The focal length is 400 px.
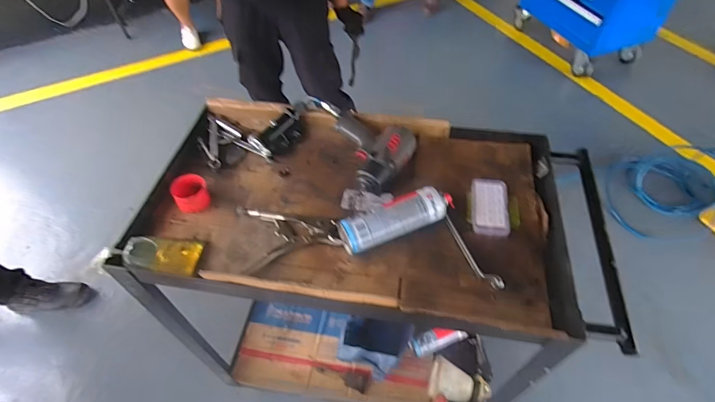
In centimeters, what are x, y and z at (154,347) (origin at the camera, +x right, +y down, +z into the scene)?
(-73.8, 53.1, 144.5)

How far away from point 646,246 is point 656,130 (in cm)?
61.8

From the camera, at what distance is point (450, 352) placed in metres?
1.36

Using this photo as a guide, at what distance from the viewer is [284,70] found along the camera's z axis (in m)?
1.75

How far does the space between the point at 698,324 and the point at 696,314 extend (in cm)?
4.7

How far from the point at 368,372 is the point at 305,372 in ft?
0.69

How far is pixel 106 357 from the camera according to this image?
4.866 ft

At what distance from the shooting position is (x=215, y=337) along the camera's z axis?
1.37m

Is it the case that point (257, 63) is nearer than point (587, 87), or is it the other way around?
point (257, 63)

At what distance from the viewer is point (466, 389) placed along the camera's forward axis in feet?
3.98

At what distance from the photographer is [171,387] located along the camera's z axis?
4.437 ft

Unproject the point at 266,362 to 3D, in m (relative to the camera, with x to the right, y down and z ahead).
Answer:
(-0.307, 0.542, 1.334)

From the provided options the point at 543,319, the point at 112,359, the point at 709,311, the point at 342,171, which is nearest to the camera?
the point at 543,319

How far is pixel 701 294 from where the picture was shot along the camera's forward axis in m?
1.73

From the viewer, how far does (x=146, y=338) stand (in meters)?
1.47

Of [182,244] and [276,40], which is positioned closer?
[182,244]

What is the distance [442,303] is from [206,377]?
1010mm

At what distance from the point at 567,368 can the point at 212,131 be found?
1644mm

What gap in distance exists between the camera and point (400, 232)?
732mm

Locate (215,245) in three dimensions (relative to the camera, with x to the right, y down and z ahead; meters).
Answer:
(-0.280, 0.087, 0.783)

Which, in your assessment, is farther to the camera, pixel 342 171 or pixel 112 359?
pixel 112 359

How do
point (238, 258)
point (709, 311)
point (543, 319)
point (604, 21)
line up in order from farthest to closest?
point (604, 21), point (709, 311), point (238, 258), point (543, 319)

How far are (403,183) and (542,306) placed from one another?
0.35 metres
